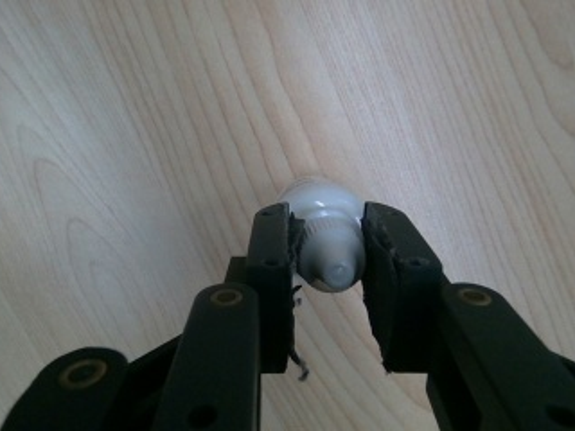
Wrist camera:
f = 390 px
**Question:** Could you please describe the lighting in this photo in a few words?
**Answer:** Rather dim and soft.

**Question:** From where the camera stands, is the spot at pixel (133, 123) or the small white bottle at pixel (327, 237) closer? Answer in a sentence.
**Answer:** Measured from the camera, the closer of the spot at pixel (133, 123) and the small white bottle at pixel (327, 237) is the small white bottle at pixel (327, 237).

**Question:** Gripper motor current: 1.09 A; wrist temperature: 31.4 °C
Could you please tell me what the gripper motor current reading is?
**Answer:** The gripper motor current is 1.09 A.

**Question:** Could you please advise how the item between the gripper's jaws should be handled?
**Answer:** Please grip it gently but securely around its sides, so that it is neither squeezed too hard nor allowed to slip.

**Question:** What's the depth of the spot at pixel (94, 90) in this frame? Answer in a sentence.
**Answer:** The range from the camera to the spot at pixel (94, 90) is 16.3 centimeters.

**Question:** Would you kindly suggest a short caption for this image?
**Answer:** Gripper around a small white bottle

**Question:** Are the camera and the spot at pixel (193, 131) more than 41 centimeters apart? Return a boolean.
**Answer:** False

